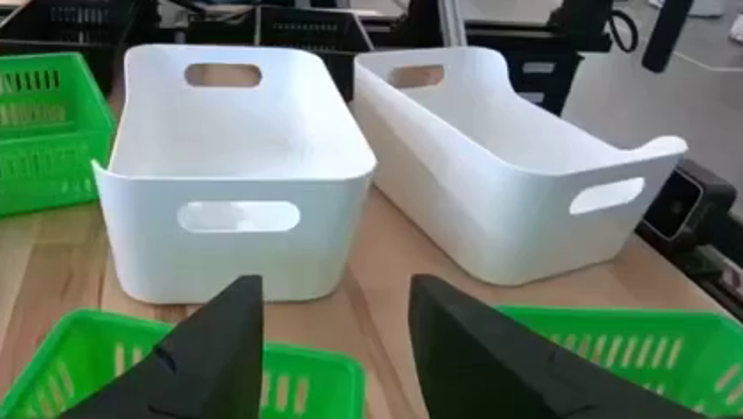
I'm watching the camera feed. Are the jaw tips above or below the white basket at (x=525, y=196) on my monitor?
below
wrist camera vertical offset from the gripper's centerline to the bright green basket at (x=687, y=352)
down 91 millimeters
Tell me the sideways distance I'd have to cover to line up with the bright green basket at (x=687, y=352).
right 163 millimeters
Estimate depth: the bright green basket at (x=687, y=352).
249 millimeters
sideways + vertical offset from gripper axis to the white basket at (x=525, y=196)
right 113 millimeters, down 44 millimeters
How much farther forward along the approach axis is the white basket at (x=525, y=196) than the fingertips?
190 millimeters
